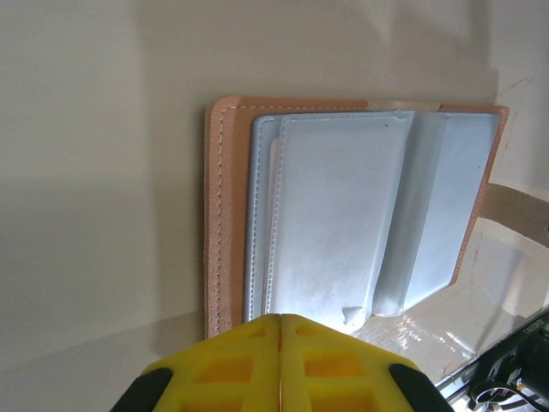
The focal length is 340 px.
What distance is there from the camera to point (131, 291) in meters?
0.096

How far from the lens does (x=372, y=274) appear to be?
13.9 cm

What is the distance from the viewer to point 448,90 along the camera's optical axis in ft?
0.464

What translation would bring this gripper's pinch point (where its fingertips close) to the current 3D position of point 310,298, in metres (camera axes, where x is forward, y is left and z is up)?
(0.029, -0.011, 0.001)

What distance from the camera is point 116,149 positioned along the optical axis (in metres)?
0.080

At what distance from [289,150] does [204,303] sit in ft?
0.188

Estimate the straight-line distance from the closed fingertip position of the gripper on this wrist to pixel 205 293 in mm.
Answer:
27

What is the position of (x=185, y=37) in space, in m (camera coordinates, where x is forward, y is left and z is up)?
(0.080, 0.021, 0.040)

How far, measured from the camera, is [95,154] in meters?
0.078

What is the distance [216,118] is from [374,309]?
114 mm

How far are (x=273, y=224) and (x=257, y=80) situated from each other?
0.042 meters

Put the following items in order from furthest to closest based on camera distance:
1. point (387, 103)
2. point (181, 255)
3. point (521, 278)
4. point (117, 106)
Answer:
point (521, 278)
point (387, 103)
point (181, 255)
point (117, 106)

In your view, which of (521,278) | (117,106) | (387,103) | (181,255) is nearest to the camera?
(117,106)

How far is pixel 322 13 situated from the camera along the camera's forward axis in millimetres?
97

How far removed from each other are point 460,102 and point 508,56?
0.037 metres

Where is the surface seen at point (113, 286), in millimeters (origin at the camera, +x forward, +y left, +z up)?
(92, 44, -22)

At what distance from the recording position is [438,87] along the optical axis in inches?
5.39

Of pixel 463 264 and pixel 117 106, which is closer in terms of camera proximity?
pixel 117 106

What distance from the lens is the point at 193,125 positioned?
3.47 inches

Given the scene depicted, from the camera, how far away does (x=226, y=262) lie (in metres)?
0.103

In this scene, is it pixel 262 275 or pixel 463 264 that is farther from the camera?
pixel 463 264

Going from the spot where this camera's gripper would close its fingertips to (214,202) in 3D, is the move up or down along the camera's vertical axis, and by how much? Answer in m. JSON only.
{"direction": "up", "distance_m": 0.036}

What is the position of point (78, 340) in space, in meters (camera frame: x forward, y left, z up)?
(0.092, 0.054, -0.037)

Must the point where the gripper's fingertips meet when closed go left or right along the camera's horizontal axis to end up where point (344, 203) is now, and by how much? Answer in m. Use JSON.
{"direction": "right", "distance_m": 0.022}

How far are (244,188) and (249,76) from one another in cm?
3.1

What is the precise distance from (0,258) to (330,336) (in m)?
0.077

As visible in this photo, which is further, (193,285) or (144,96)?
(193,285)
